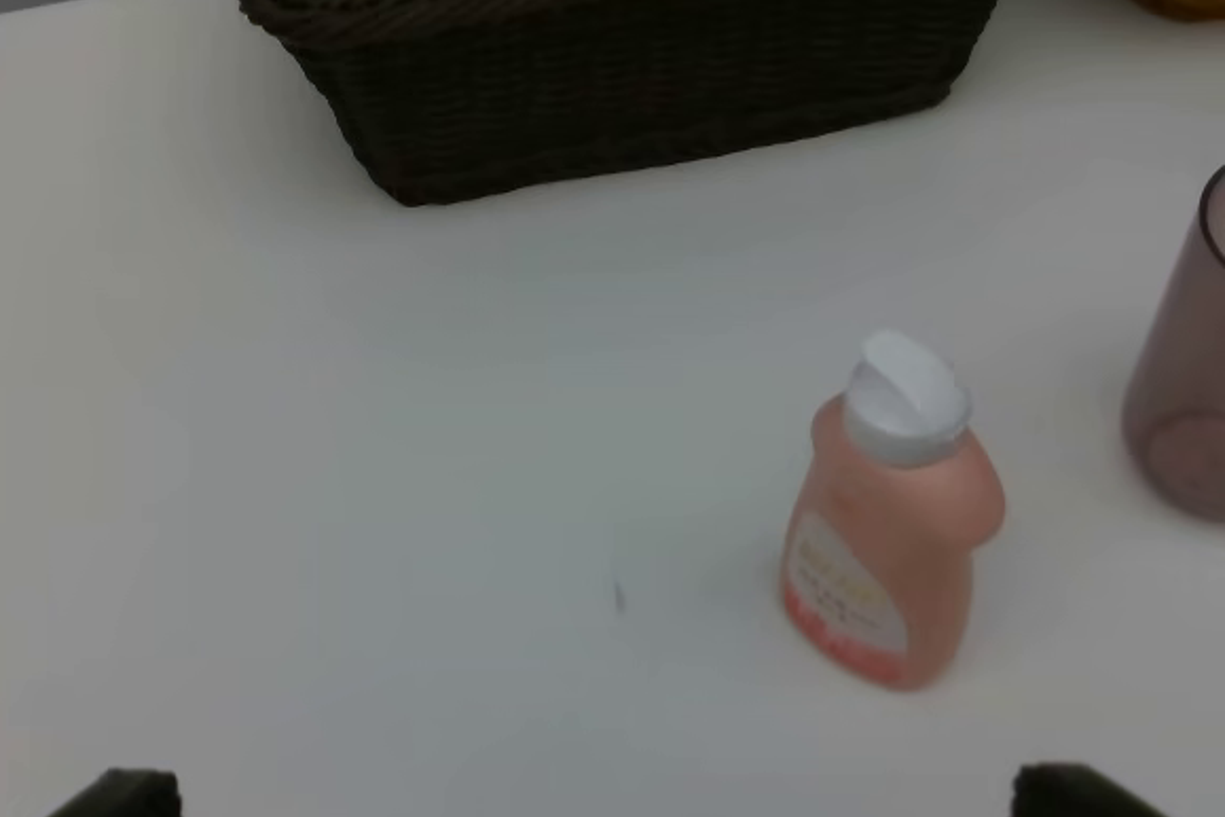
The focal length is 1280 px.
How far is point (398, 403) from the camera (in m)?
0.440
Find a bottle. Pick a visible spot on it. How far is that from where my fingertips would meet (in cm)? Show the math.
Where the fingertips would meet: at (596, 808), depth ≈ 12.4 cm
Bottle: at (887, 542), depth ≈ 31.9 cm
Ahead = object depth − fingertip depth = 31.9 − 12.4 = 19.5 cm
Right of the fingertips ≈ 7.7 cm
Down from the fingertips ≈ -1.9 cm
Straight-line distance = √(ahead² + right² + down²) = √(19.5² + 7.7² + (-1.9)²) = 21.1 cm
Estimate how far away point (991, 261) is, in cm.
46.9
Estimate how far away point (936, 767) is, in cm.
35.7
